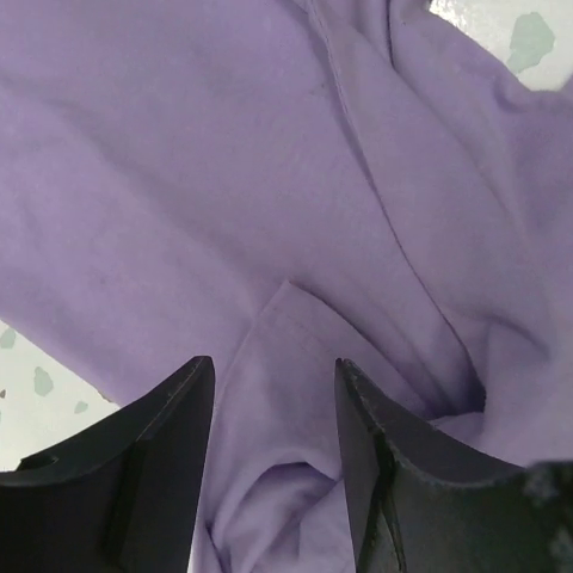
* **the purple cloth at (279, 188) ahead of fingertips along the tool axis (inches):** 3.0
